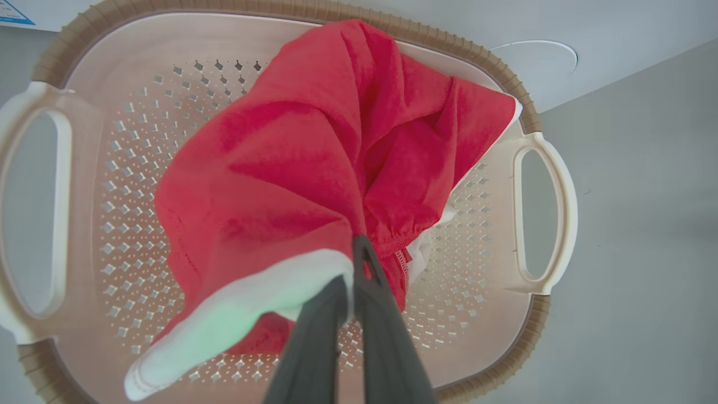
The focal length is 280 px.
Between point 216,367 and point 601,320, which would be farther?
point 601,320

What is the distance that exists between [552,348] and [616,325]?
4.88 inches

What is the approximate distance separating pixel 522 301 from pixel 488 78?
140 mm

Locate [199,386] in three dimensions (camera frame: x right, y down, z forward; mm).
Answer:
(-93, 112, 156)

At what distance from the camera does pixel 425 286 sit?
0.737 feet

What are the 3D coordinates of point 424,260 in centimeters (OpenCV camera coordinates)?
(5.6, 5.5, 23.2)

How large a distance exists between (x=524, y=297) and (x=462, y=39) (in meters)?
0.16

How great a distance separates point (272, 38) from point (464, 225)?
18.5cm

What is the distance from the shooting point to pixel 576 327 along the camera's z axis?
0.36 meters

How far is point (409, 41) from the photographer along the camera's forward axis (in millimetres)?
171

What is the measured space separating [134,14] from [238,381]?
0.701ft

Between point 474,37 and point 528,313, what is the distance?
21.2 centimetres

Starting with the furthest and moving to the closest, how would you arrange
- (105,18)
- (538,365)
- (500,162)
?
(538,365), (500,162), (105,18)

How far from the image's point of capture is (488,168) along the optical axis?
0.637ft

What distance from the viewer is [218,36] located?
16.3cm

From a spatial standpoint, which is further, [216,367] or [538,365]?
[538,365]

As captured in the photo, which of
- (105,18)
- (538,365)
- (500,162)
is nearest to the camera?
(105,18)

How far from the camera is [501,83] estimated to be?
0.17 meters

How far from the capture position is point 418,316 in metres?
0.21

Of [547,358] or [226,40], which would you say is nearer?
[226,40]

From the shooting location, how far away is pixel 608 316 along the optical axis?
1.223 feet

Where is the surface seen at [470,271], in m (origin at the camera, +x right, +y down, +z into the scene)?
(0.081, 0.055, 0.198)

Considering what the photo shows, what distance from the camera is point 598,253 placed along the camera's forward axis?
375 mm
